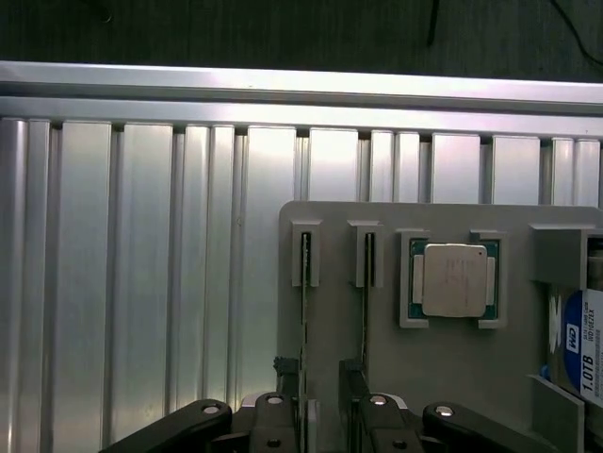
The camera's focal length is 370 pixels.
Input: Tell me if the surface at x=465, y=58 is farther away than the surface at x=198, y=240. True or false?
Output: True.
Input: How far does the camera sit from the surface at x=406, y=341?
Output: Around 0.230 m.
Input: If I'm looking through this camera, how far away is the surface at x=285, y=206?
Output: Around 0.232 m.
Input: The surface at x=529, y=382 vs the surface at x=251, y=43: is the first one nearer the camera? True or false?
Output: True.
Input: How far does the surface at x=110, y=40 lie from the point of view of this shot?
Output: Around 1.061 m.
